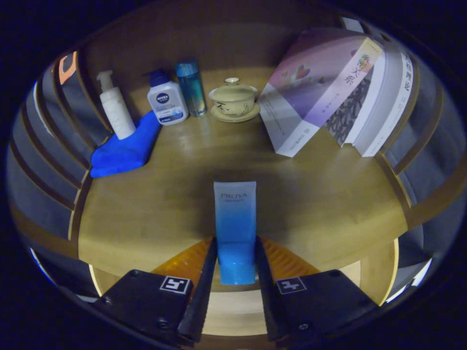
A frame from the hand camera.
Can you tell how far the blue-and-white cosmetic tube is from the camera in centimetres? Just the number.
11.7
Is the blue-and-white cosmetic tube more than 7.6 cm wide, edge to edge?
no
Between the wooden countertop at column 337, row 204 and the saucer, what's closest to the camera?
wooden countertop
